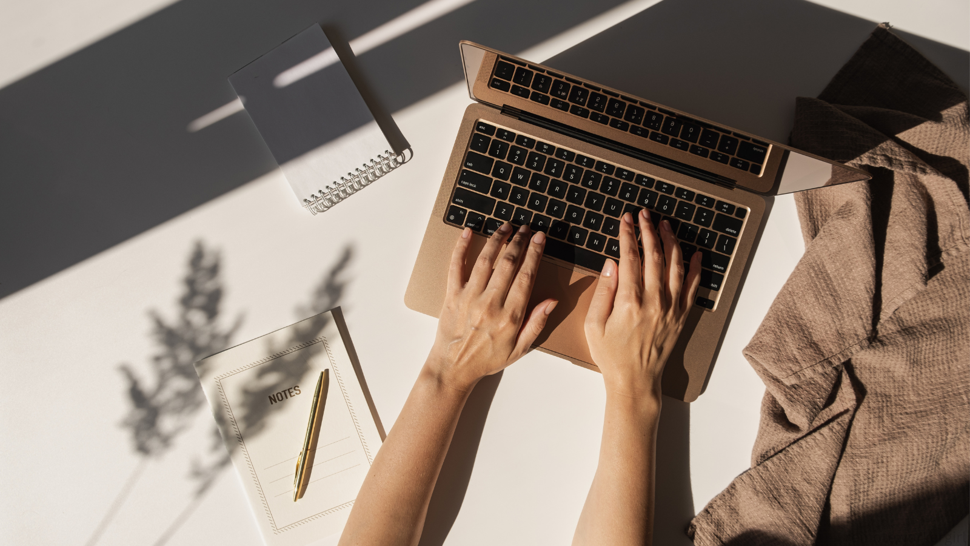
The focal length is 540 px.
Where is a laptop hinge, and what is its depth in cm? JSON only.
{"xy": [618, 147], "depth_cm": 49.7}
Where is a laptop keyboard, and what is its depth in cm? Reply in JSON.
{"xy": [584, 204], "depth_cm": 50.0}
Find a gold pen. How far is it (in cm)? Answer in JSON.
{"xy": [310, 434], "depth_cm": 52.0}
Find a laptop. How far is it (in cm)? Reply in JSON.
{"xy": [591, 188], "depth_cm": 50.0}
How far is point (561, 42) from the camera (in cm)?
54.7
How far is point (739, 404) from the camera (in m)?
0.529
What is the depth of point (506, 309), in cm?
50.1
